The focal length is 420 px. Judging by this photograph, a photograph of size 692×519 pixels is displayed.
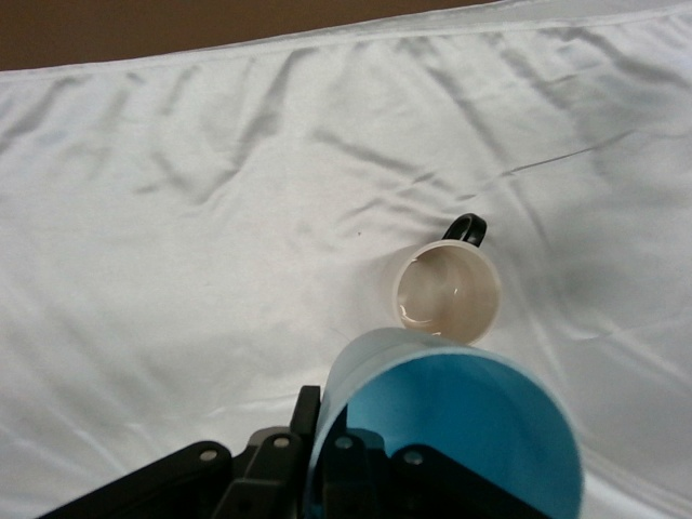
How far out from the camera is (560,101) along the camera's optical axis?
0.436 meters

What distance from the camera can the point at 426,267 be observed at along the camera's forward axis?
16.72 inches

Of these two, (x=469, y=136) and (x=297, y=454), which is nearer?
(x=297, y=454)

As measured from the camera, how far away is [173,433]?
0.414 m

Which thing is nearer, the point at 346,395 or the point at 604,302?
the point at 346,395

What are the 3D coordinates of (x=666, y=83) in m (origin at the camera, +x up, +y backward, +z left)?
(0.194, -0.446, -0.340)

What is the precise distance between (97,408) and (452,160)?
0.430 meters

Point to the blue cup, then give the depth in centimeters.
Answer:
(448, 426), 19.7 centimeters

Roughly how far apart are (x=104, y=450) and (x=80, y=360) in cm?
9.2

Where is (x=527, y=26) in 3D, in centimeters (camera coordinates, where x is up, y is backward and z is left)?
(24.5, -42.8, -18.3)

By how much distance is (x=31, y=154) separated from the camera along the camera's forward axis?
387mm

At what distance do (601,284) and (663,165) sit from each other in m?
0.146

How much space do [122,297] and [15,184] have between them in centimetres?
14.2

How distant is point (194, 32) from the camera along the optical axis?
397mm

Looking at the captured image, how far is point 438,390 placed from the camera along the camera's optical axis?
0.672 feet

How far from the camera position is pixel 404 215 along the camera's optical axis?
425 millimetres

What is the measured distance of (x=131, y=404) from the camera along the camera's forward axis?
0.409 m

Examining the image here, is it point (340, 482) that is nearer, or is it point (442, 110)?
point (340, 482)
